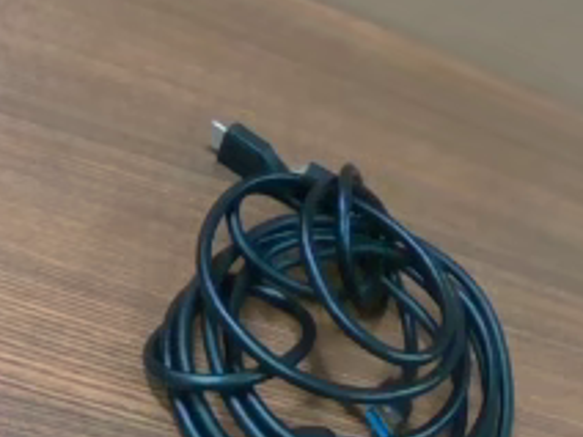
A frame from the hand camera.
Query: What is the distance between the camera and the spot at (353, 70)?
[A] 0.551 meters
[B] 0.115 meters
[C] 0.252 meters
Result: [A]
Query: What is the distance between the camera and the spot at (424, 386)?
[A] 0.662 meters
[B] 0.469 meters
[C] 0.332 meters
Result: [C]
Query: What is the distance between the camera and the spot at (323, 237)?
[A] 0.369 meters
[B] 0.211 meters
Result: [A]
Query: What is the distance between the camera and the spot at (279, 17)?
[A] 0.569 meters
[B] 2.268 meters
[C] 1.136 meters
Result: [A]
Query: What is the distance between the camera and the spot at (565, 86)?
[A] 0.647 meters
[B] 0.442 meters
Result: [A]
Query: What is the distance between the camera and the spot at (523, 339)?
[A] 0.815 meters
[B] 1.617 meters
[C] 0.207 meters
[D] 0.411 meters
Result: [D]
